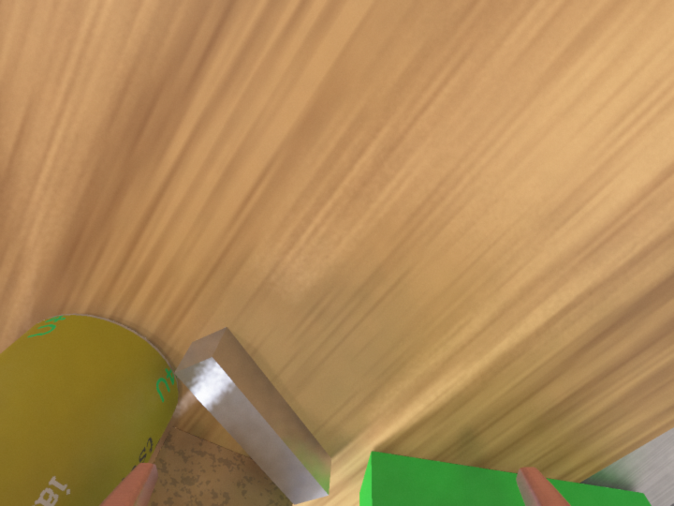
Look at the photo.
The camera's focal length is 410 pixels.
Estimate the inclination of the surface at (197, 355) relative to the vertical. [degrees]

0 degrees

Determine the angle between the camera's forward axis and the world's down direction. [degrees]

27 degrees

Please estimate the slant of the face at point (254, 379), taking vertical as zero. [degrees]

0 degrees

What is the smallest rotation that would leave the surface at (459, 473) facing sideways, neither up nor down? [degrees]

0 degrees

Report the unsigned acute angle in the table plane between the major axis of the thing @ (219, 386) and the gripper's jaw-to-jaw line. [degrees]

61 degrees

